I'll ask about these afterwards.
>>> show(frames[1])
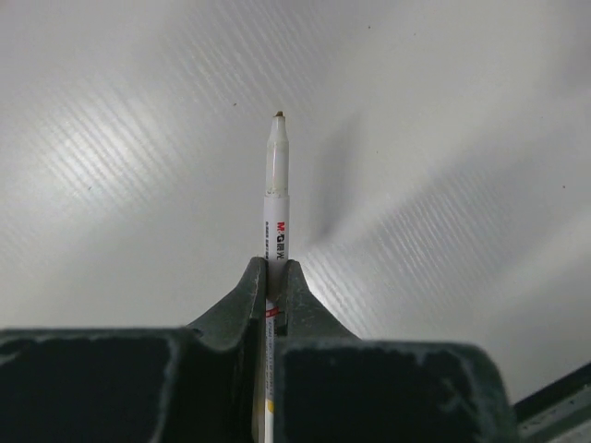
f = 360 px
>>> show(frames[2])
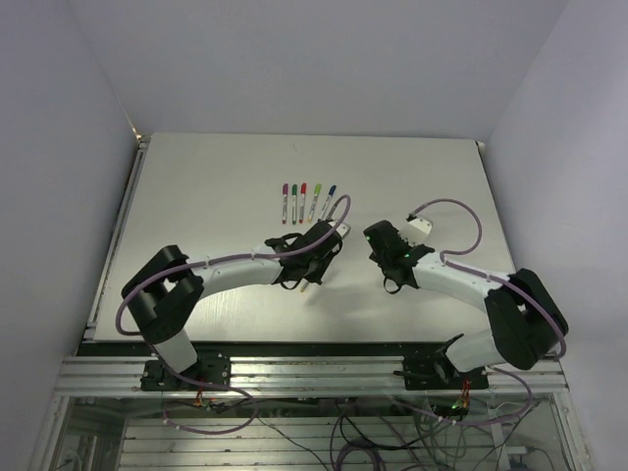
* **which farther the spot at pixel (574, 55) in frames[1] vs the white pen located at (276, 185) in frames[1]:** spot at pixel (574, 55) in frames[1]
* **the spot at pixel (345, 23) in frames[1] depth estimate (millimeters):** 170
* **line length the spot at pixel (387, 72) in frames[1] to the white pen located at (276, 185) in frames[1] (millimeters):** 92
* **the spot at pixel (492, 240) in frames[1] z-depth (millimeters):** 193
